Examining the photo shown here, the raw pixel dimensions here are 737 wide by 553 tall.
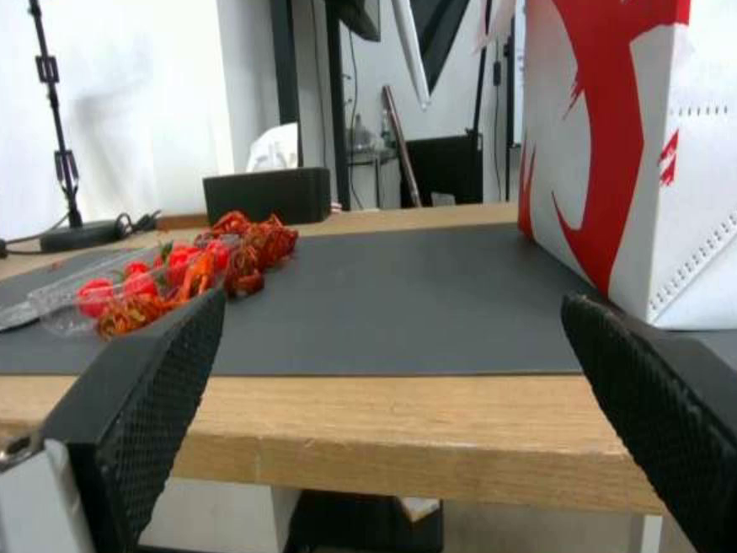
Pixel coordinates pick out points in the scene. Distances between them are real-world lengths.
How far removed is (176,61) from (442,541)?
3.803 feet

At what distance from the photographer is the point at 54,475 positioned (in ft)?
0.227

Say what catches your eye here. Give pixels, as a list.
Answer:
- shells (246, 260)

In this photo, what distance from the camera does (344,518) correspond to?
122.3 cm

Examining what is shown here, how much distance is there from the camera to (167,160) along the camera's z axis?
34.55 inches

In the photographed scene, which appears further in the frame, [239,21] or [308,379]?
[239,21]

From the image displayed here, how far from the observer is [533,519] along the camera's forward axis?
1.253 metres

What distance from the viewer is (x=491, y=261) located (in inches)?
17.08

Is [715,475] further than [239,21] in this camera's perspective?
No

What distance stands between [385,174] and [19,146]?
1.554m

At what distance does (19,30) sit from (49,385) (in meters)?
1.000

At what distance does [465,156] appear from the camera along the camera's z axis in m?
2.641

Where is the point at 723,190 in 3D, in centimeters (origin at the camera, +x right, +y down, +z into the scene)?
(20.5, -3.7, 24.0)

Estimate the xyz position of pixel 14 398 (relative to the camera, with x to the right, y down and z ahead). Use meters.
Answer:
(-0.232, 0.060, 0.257)

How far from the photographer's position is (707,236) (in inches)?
9.64

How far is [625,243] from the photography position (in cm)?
27.6

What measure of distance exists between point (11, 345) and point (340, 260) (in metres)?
0.322
